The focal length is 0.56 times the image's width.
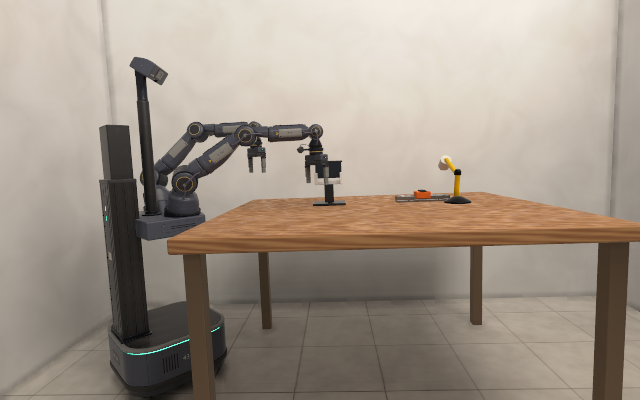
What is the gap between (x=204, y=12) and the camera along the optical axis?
248.5cm

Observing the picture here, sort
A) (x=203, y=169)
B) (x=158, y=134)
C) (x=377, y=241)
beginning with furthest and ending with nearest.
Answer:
(x=158, y=134) → (x=203, y=169) → (x=377, y=241)

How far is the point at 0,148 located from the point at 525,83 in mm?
3022

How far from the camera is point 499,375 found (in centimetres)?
168.9

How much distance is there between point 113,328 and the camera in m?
1.72

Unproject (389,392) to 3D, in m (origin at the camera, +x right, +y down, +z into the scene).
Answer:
(0.304, 0.841, 1.596)

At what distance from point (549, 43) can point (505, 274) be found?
1590 mm

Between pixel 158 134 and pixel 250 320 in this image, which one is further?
pixel 158 134

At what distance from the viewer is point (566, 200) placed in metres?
2.52

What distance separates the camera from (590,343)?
194.1 centimetres

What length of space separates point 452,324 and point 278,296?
1198 mm

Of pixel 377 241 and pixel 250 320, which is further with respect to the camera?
pixel 250 320

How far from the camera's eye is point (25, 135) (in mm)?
1854

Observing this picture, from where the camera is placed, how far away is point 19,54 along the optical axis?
1.83 metres

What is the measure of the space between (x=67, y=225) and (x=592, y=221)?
2.51 m

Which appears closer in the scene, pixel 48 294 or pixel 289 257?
pixel 48 294

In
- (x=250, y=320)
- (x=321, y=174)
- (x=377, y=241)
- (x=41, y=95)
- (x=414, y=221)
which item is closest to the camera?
(x=377, y=241)

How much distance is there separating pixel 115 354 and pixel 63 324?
0.65 meters

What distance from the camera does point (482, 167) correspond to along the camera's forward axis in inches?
99.29

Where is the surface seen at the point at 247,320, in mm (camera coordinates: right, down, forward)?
(-475, 790, 2395)

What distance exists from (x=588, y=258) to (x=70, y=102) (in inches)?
139.15

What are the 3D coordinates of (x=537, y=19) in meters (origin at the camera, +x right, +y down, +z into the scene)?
(1.436, -1.191, 2.411)

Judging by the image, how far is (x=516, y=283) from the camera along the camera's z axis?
259.6cm
